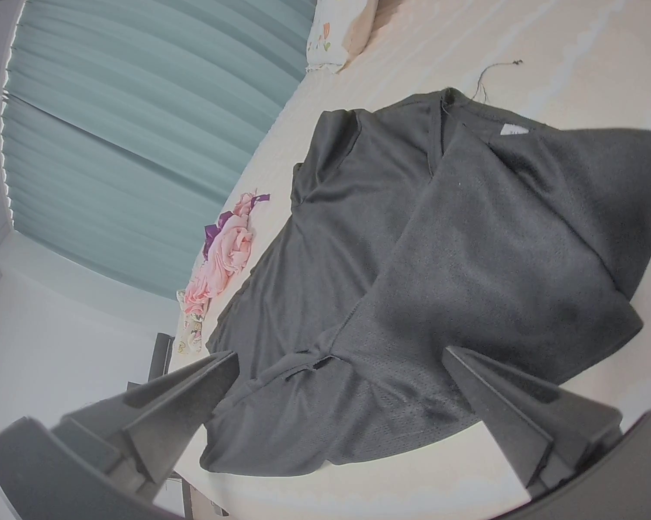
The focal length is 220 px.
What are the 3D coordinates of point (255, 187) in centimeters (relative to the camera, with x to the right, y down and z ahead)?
(-23.6, -23.9, 70.7)

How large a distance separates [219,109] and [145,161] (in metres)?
0.71

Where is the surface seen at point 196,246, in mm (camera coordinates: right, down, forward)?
(-1207, -108, 1939)

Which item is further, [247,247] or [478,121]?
[247,247]

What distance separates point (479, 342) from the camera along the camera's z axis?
0.293ft

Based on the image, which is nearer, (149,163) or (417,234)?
(417,234)

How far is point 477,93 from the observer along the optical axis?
13.4 cm

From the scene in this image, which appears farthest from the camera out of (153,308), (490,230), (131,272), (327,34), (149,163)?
(153,308)

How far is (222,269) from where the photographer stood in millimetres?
516

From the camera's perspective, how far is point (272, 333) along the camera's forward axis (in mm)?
261

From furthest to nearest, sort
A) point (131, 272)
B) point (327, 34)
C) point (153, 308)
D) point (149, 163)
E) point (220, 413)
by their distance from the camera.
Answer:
point (153, 308) → point (131, 272) → point (149, 163) → point (327, 34) → point (220, 413)

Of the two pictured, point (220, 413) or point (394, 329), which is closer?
point (394, 329)

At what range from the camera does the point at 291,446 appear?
170 mm

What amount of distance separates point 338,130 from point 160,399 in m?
0.30

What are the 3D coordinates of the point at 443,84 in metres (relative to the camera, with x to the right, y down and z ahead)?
(0.119, -0.176, 0.169)

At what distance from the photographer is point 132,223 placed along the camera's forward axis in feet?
5.27

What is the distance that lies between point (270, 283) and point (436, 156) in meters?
0.25

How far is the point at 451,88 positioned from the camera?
5.68 inches

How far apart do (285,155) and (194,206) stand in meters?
1.51

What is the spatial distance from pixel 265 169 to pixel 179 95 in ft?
3.75

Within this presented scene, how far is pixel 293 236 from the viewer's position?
302mm

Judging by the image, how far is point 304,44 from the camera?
1026 mm

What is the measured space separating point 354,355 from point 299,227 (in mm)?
190
